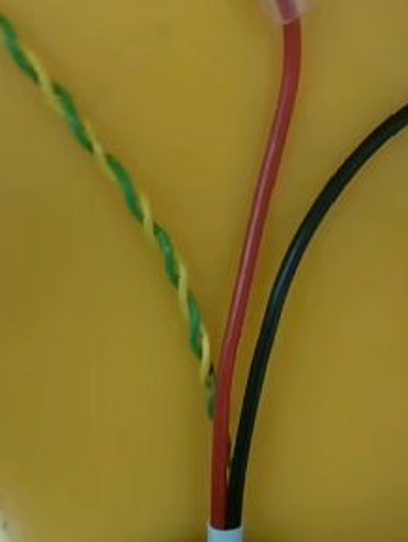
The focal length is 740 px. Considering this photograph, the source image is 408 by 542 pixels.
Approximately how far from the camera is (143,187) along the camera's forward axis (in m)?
0.089

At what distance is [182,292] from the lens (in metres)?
0.091

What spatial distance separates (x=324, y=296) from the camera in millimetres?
93

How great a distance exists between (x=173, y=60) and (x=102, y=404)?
0.045 m

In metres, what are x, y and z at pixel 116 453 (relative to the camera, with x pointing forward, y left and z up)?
(0.100, 0.011, -0.024)

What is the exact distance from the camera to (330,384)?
3.82 inches

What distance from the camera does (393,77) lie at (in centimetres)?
8.5

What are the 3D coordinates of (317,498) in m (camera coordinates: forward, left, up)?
(0.102, -0.015, -0.031)

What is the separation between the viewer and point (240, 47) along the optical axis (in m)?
0.084

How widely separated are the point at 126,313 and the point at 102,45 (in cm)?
3.3

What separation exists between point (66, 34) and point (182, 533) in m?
0.068

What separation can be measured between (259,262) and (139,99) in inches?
0.97

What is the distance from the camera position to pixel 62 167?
8.8 cm

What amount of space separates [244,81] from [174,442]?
4.8 cm

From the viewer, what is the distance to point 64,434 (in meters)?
0.099

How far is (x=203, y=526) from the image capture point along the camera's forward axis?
104 millimetres

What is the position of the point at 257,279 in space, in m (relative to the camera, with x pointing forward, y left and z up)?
(0.093, -0.007, -0.001)
